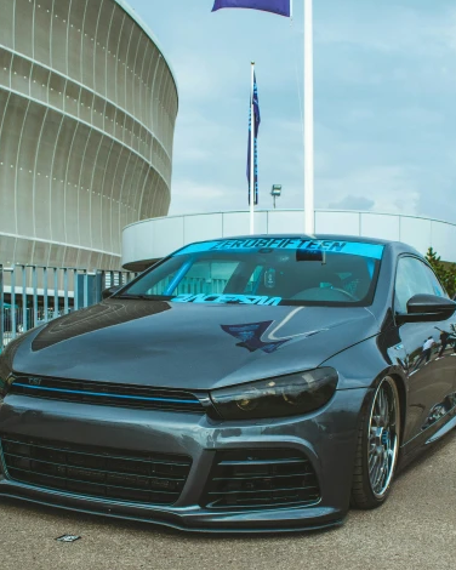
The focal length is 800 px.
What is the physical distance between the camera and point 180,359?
336 centimetres

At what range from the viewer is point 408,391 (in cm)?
416

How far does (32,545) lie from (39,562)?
194mm

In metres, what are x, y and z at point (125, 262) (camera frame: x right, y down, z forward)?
(-4.57, -1.01, 35.96)

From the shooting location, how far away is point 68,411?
10.7 ft

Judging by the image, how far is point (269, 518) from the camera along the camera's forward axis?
3221 mm

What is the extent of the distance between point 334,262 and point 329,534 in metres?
1.71

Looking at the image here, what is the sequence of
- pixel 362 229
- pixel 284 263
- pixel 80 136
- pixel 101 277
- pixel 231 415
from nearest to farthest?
pixel 231 415 < pixel 284 263 < pixel 101 277 < pixel 362 229 < pixel 80 136

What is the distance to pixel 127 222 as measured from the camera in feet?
166

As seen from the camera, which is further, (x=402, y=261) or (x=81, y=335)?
(x=402, y=261)

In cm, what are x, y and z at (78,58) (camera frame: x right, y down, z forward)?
(-798, -1206, 4275)

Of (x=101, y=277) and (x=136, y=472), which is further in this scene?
(x=101, y=277)

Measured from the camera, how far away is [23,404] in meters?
3.39

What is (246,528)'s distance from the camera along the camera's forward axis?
322 cm

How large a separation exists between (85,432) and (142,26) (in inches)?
1910

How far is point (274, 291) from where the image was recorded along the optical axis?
4.46m

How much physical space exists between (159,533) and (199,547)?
221 mm

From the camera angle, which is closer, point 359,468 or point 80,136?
point 359,468

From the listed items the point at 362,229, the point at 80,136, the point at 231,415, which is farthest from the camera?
the point at 80,136

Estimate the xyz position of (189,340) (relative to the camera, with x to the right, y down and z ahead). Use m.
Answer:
(-0.17, 0.24, 3.57)

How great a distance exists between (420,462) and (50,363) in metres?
2.58

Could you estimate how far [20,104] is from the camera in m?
39.1

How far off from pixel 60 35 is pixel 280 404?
41275mm
